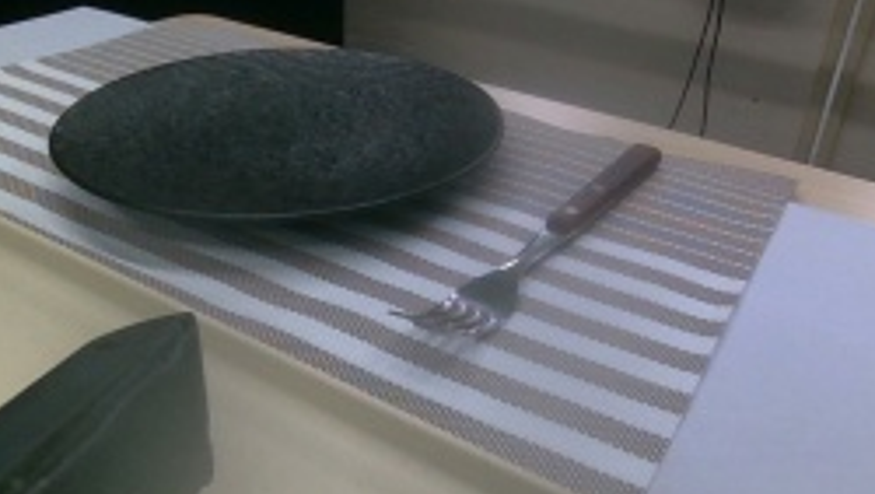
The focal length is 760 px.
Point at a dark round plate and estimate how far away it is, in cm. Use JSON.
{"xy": [264, 134], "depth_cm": 38.2}
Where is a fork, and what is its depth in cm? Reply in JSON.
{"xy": [477, 306], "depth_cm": 27.8}
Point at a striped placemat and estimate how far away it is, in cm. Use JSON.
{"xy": [565, 394], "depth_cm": 24.2}
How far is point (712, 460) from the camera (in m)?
0.221
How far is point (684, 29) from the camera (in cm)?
139.6
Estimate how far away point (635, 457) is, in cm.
22.1
